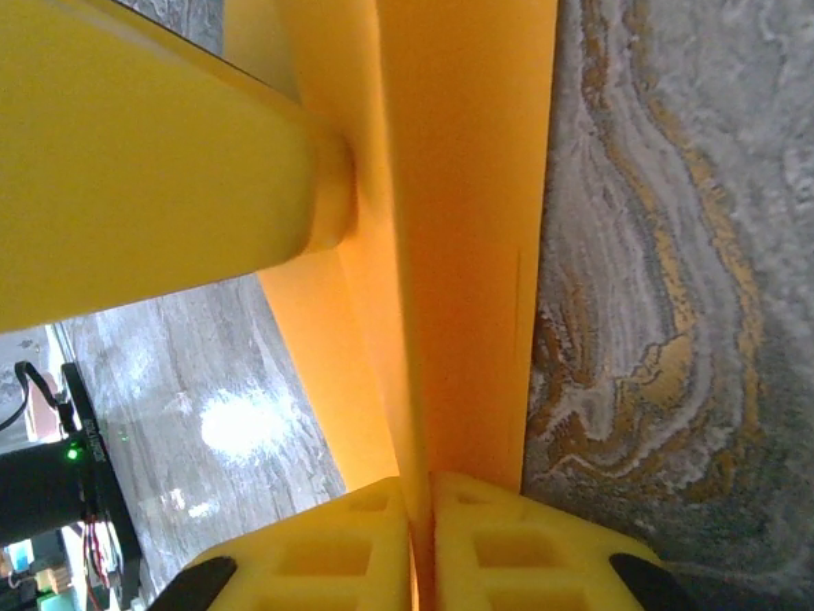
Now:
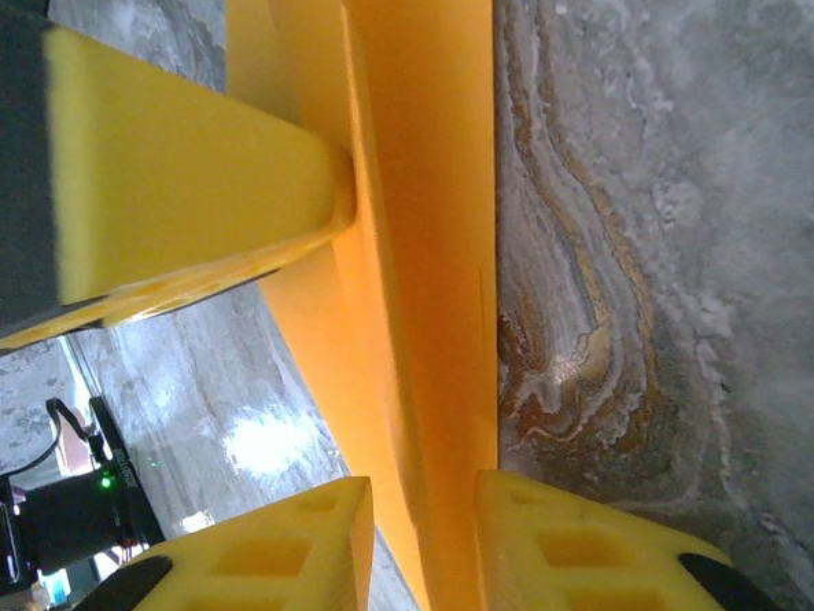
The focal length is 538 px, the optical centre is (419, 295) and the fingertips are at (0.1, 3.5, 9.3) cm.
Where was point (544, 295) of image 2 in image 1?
[603, 290]
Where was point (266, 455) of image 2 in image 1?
[240, 444]
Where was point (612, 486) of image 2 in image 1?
[674, 542]
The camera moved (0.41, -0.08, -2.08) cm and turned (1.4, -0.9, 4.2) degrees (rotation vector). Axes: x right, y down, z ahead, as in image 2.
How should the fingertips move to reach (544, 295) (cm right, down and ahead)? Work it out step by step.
In image 1: (603, 290)
Lens distortion: small
With the camera's turn undone = (603, 290) rotated by (-1.4, 0.9, -4.2) degrees = (612, 289)
Parallax in x = 612 - 544 = 68 px
Pixels from centre = 612 - 419 = 193 px
Depth = (focal length · move right - pixels from centre · move ahead) / parallax = (538 · 0.41 - 193 · (-2.08)) / 68 = (220.58 - (-401.44)) / 68 = 622.02 / 68 = 9.1 cm
Right of the camera = (x - centre x) · depth / focal length = (544 - 419) · 9.1 / 538 = 2.1 cm
Down from the camera = (y - centre y) · depth / focal length = (295 - 295) · 9.1 / 538 = 0.0 cm
From the fingertips = (right, down, depth) - fingertips = (2.1, 0.0, 9.1) - (0.1, 3.5, 9.3) = (2.0, -3.5, -0.2) cm
Would closing now pinch that exact spot? no
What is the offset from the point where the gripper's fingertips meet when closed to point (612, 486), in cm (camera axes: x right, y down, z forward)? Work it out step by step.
In image 1: (674, 542)
Lens distortion: small
With the camera's turn undone = (674, 542) rotated by (-1.4, 0.9, -4.2) degrees = (706, 540)
Parallax in x = 706 - 612 = 94 px
Pixels from centre = 706 - 419 = 287 px
Depth = (focal length · move right - pixels from centre · move ahead) / parallax = (538 · 0.41 - 287 · (-2.08)) / 94 = (220.58 - (-596.96)) / 94 = 817.54 / 94 = 8.7 cm
Right of the camera = (x - centre x) · depth / focal length = (612 - 419) · 8.7 / 538 = 3.1 cm
Down from the camera = (y - centre y) · depth / focal length = (486 - 295) · 8.7 / 538 = 3.1 cm
From the fingertips = (right, down, depth) - fingertips = (3.1, 3.1, 8.7) - (0.1, 3.5, 9.3) = (3.0, -0.4, -0.6) cm
Would closing now pinch that exact spot? maybe
